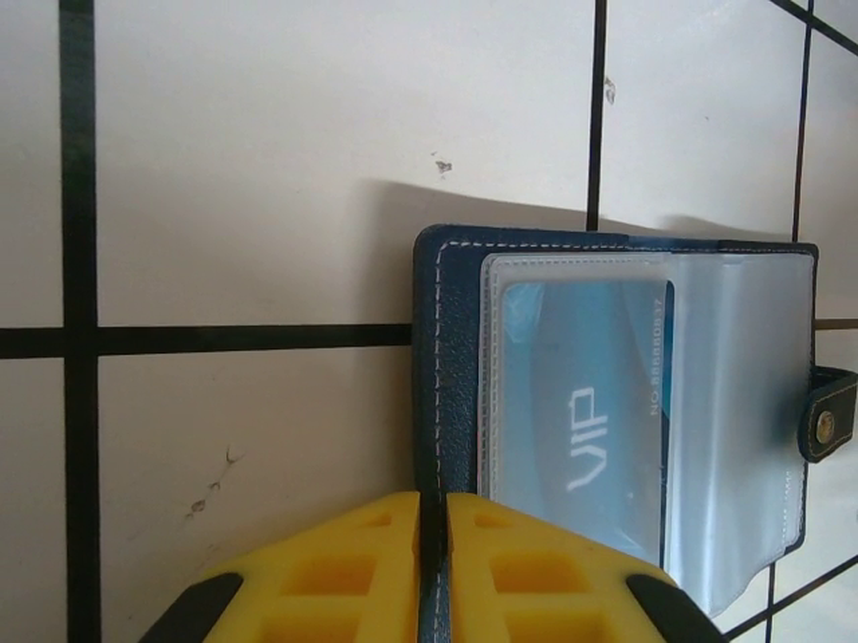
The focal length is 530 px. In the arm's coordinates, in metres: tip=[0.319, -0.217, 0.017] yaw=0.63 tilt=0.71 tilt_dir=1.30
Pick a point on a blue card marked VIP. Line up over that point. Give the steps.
Blue card marked VIP: at (585, 409)
Going straight down, the gripper lands at: (409, 503)
Offset right in the picture ~ 0.036 m
Offset up in the picture ~ 0.015 m
Picture right, in the arm's axes = (cos(yaw), sin(yaw)) = (cos(0.63), sin(0.63)) = (0.808, 0.589)
Picture up, in the arm's axes = (-sin(yaw), cos(yaw)) = (-0.589, 0.808)
Move = offset right * picture right + offset up * picture up = 0.036 * (0.808, 0.589) + 0.015 * (-0.589, 0.808) = (0.020, 0.033) m
New position = tip + move = (0.319, -0.217) + (0.020, 0.033) = (0.339, -0.184) m
Distance to move = sqrt(0.020**2 + 0.033**2) = 0.039 m
Lined up already (within 0.02 m)? 0.039 >= 0.02, so no
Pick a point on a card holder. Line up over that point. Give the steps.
Card holder: at (752, 401)
Going straight down, the gripper lands at: (409, 503)
Offset right in the picture ~ 0.107 m
Offset up in the picture ~ 0.010 m
Picture right, in the arm's axes = (cos(yaw), sin(yaw)) = (cos(0.63), sin(0.63)) = (0.808, 0.589)
Picture up, in the arm's axes = (-sin(yaw), cos(yaw)) = (-0.589, 0.808)
Move = offset right * picture right + offset up * picture up = 0.107 * (0.808, 0.589) + 0.010 * (-0.589, 0.808) = (0.081, 0.071) m
New position = tip + move = (0.319, -0.217) + (0.081, 0.071) = (0.400, -0.146) m
Distance to move = sqrt(0.081**2 + 0.071**2) = 0.108 m
Lined up already (within 0.02 m)? 0.108 >= 0.02, so no
